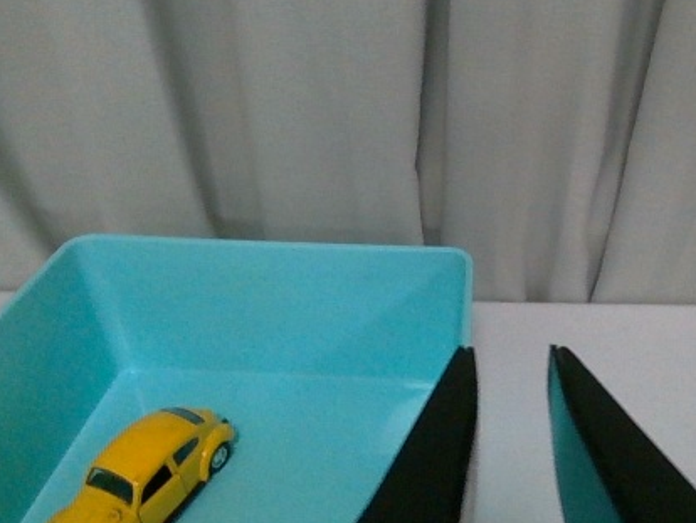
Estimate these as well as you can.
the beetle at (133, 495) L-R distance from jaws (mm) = 153 left
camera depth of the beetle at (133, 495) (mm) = 313
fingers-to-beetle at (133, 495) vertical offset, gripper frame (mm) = 203 down
